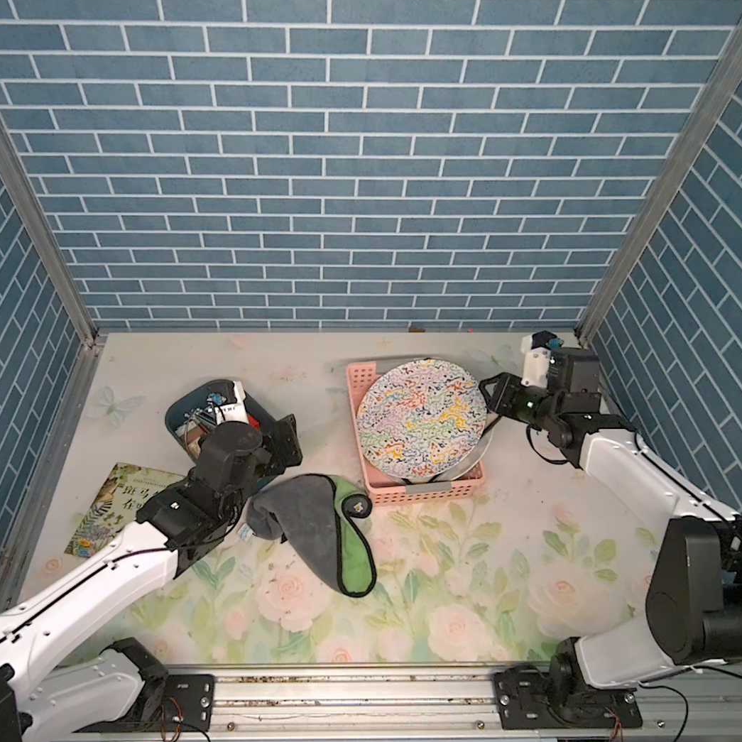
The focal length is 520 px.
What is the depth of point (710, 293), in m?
0.891
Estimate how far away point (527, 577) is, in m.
0.876
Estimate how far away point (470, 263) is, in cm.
112.5
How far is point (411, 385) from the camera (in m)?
1.043
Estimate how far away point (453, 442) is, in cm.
94.0
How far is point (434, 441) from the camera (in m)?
0.958
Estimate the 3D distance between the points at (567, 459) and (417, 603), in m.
0.348
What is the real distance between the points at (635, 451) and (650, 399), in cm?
55.3
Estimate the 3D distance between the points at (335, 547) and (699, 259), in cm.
80.4
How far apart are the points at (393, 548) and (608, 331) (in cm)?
73.0
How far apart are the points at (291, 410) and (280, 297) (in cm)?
27.2
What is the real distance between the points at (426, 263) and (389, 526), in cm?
55.5
